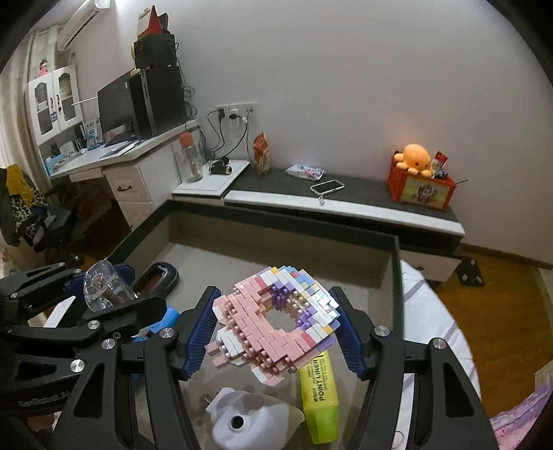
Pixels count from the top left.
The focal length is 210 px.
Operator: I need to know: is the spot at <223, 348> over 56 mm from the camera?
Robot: yep
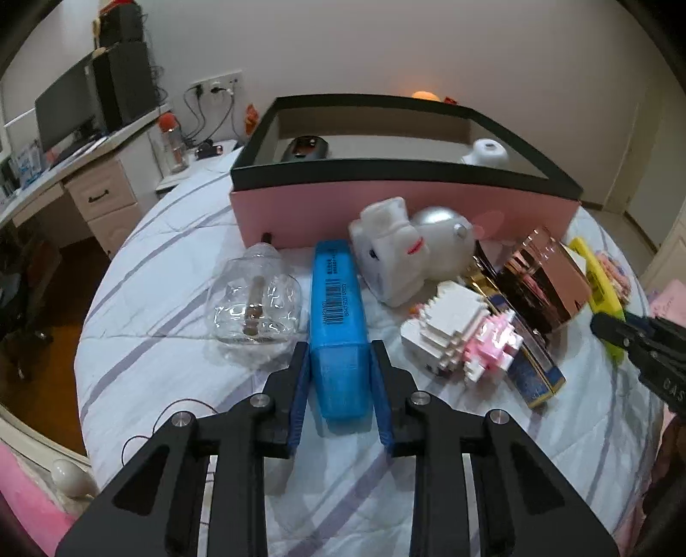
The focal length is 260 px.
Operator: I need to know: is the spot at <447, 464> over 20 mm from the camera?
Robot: yep
